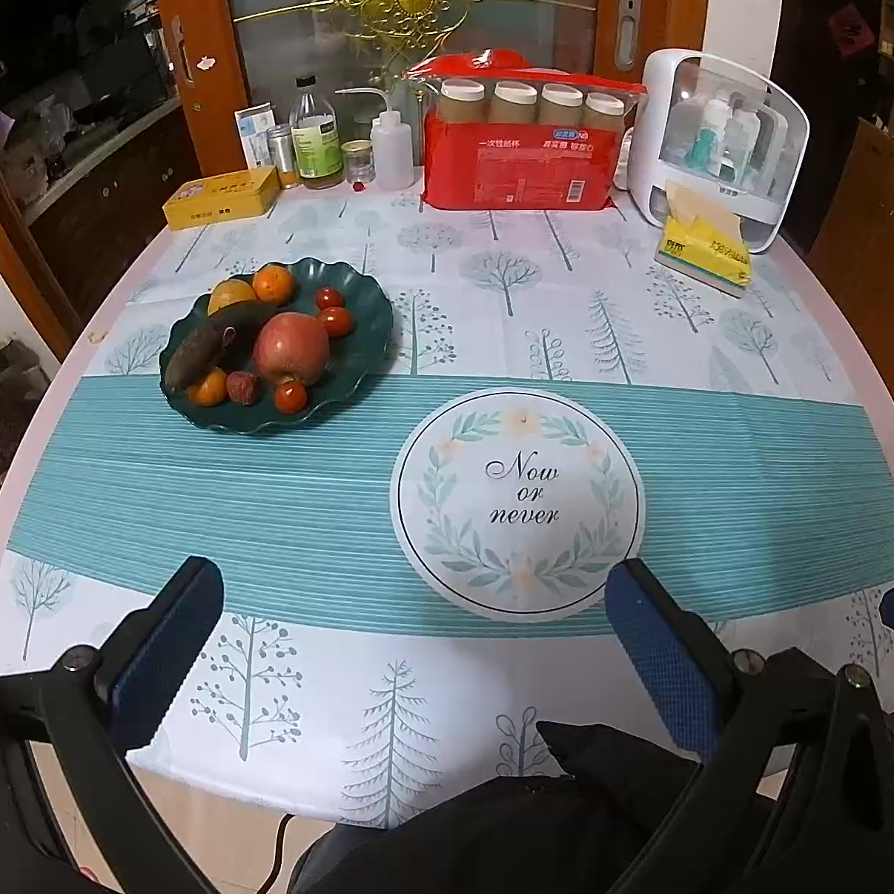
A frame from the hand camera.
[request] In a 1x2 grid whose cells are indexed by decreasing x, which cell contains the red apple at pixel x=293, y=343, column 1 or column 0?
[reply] column 1
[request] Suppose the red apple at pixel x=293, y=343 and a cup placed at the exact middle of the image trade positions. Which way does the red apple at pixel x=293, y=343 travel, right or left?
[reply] right
